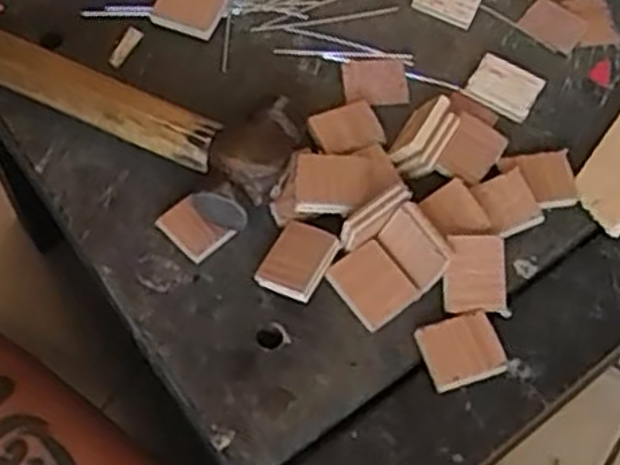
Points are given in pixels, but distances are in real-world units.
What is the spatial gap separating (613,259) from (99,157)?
7.09 inches

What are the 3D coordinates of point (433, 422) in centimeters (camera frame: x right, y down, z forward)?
(3.7, 5.7, 26.3)

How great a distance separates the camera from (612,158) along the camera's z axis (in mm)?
305

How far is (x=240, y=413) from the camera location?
10.22 inches

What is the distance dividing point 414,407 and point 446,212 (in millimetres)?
65

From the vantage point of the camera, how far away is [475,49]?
1.078ft

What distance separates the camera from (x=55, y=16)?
0.318 meters

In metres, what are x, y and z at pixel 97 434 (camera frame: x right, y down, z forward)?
(-0.068, 0.064, 0.278)

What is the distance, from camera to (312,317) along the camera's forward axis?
0.907 feet

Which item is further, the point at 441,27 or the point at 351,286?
the point at 441,27

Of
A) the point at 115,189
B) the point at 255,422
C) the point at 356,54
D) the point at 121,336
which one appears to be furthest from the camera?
the point at 121,336

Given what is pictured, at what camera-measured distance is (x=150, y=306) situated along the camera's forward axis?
273mm

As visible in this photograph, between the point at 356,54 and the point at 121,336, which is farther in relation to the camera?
the point at 121,336

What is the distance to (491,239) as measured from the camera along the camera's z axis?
0.910ft

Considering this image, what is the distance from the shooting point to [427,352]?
0.880 feet

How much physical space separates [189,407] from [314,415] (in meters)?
0.038

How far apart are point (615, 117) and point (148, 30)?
179mm

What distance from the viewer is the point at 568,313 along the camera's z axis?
0.284 m

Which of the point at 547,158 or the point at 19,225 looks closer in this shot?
the point at 547,158

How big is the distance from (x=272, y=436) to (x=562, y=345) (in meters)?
0.098

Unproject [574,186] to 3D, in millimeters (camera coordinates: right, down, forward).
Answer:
(92, -16, 299)

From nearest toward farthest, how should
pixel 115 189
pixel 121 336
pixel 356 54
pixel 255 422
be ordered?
pixel 255 422 → pixel 115 189 → pixel 356 54 → pixel 121 336

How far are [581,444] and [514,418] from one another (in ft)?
0.766
